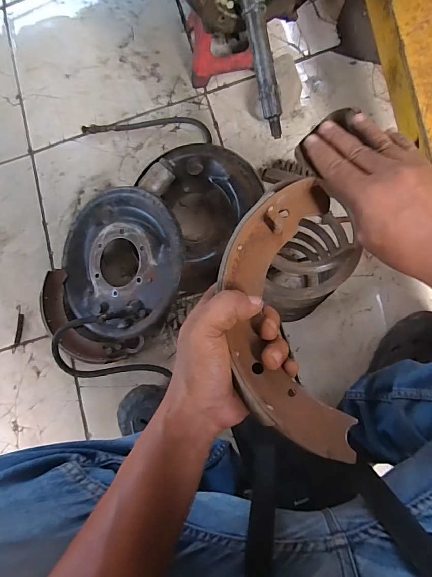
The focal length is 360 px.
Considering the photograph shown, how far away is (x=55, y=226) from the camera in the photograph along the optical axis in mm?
764

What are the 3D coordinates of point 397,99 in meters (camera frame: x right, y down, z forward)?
(0.292, -0.304, 0.584)

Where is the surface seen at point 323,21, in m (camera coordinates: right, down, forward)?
(0.223, -0.555, 0.753)

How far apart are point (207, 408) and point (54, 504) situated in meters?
0.152

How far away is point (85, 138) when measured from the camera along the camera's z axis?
0.781m

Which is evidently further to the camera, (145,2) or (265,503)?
(145,2)

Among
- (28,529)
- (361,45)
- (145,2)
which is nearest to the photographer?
(28,529)

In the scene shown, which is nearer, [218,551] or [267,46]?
[218,551]

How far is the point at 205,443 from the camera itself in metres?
0.268

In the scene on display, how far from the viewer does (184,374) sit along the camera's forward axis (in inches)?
10.19

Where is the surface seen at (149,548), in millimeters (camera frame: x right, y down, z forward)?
(-45, 175, 244)

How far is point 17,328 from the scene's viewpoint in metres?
0.734

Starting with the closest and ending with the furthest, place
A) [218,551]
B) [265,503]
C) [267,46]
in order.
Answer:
[218,551]
[265,503]
[267,46]

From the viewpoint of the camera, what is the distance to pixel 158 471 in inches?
9.88

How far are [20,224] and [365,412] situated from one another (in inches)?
29.22

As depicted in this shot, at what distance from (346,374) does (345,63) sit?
61.6 centimetres

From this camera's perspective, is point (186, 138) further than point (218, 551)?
Yes

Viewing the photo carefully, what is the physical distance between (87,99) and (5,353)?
0.557 meters

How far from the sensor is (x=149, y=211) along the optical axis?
65.1 centimetres

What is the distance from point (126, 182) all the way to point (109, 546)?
66.2 centimetres

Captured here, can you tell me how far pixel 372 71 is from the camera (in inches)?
28.56

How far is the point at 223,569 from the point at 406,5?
771 millimetres

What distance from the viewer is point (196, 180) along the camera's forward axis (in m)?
0.678
